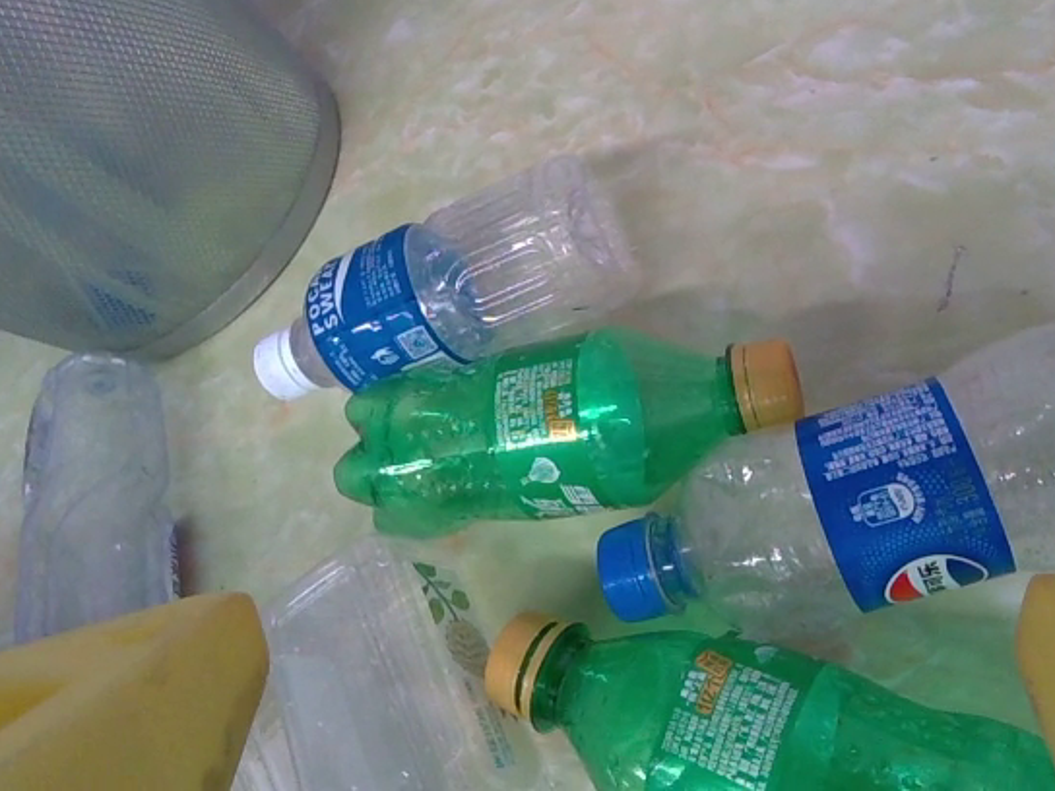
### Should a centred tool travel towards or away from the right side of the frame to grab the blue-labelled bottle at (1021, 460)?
Towards

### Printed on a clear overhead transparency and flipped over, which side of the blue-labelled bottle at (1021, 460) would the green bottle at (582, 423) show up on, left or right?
Right

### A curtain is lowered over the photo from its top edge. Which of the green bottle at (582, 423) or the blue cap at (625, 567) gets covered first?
The green bottle

